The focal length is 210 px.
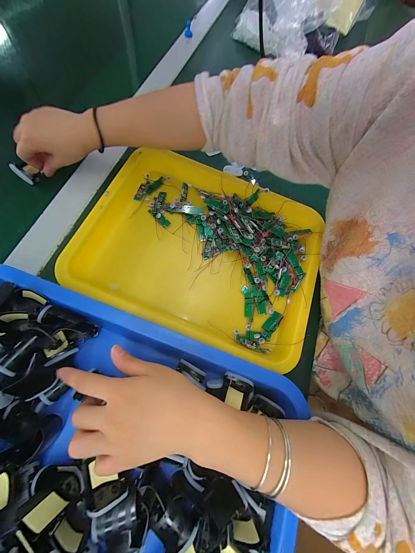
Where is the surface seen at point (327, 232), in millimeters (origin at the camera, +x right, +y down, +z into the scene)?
(154, -57, 269)

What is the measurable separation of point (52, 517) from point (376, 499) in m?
0.270

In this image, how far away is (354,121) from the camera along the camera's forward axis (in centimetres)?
17.6

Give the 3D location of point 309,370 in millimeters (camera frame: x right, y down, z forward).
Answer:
(144, 134, 299)

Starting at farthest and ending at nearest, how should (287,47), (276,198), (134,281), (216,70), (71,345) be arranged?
(216,70)
(287,47)
(276,198)
(134,281)
(71,345)

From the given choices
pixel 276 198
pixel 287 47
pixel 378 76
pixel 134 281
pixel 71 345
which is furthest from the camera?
pixel 287 47

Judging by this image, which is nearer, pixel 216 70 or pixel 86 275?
pixel 86 275

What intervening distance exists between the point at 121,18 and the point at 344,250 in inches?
61.33

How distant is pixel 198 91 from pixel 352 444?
0.393m

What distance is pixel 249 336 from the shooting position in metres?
0.291

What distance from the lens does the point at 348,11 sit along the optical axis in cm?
49.9

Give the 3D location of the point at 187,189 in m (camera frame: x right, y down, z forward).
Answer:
(-0.036, -0.149, 0.352)

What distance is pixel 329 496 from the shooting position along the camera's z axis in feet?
0.599

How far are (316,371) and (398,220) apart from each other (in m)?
0.216

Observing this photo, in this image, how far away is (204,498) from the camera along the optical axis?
211 mm

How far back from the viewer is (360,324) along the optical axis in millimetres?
225

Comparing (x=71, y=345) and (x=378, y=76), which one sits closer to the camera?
(x=378, y=76)

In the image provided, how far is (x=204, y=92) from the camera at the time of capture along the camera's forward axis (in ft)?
0.728

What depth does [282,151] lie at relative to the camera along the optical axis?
8.61 inches

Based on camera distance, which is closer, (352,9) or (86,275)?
(86,275)

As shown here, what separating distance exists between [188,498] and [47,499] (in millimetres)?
130

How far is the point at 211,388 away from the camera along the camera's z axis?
24.6 cm

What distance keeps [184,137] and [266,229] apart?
173 mm
